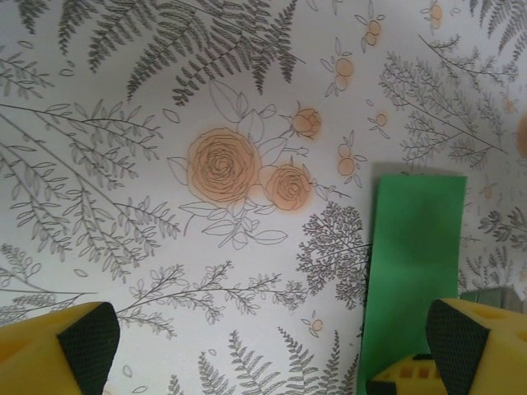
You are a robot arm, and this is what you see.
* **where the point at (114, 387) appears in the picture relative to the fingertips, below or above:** below
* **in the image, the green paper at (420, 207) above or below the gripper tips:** above
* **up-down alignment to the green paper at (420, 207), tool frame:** down 0.034 m
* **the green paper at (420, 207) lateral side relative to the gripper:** right
